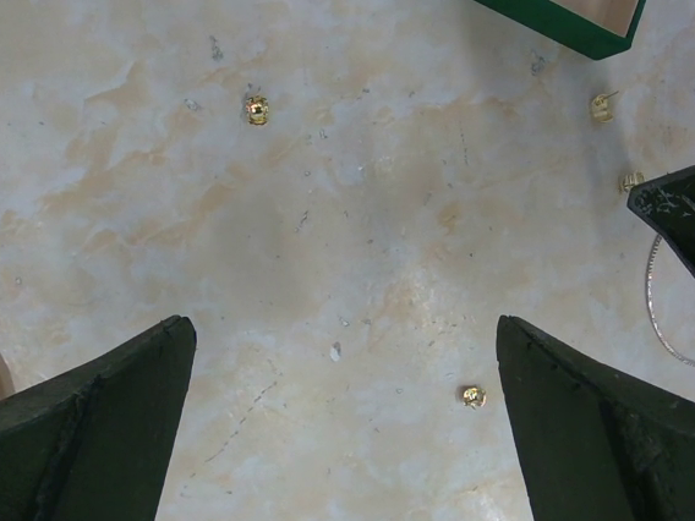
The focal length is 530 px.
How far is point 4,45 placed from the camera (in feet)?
0.671

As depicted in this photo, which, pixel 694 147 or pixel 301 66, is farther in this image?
pixel 694 147

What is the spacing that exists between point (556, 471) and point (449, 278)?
0.524 feet

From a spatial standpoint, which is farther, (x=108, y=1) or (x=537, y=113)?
(x=537, y=113)

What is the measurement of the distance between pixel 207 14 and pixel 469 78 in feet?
0.403

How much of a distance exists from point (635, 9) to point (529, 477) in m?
0.227

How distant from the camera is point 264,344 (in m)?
0.244

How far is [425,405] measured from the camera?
0.880 feet

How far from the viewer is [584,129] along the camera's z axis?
27.2 centimetres

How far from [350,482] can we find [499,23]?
23.6 centimetres

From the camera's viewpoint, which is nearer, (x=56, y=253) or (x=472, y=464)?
(x=56, y=253)

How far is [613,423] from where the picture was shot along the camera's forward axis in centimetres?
8.5

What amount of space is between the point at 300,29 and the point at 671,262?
9.28 inches

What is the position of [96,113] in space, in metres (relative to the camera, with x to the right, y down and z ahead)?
(-0.103, -0.061, 0.215)

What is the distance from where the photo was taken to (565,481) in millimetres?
102

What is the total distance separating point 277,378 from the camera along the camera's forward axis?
0.247 metres

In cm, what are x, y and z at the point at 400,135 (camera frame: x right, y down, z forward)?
(2.5, -5.9, 24.9)

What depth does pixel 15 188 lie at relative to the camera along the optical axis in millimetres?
211

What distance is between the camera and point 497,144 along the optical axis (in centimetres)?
26.1

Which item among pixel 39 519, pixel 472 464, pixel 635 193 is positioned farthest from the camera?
pixel 472 464

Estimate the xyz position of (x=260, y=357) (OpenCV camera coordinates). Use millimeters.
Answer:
(-40, 45, 244)

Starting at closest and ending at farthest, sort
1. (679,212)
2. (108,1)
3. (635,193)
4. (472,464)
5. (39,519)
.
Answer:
1. (39,519)
2. (108,1)
3. (679,212)
4. (635,193)
5. (472,464)

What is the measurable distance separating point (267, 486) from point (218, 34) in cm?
20.7
